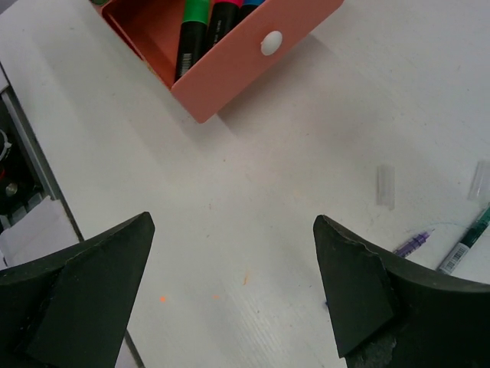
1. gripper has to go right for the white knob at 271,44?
Yes.
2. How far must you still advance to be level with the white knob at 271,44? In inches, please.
About 7 inches.
